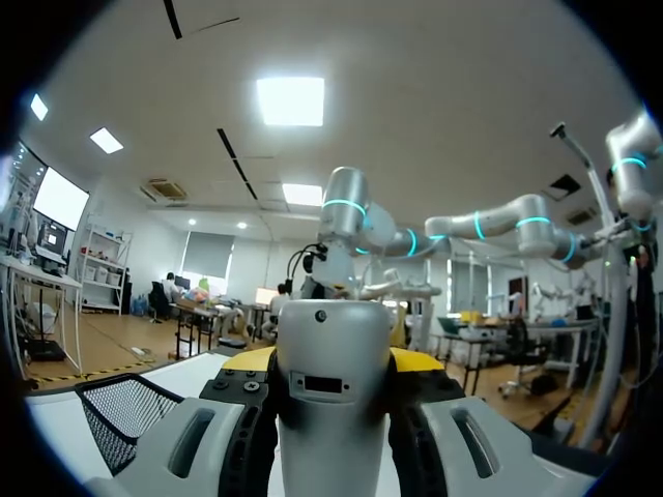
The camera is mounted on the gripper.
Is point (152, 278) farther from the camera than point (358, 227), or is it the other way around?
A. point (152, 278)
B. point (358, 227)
A. point (152, 278)
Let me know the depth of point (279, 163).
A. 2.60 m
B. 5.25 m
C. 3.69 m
A. 2.60 m
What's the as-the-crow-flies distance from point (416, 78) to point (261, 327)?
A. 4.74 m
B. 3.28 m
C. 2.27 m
A. 4.74 m
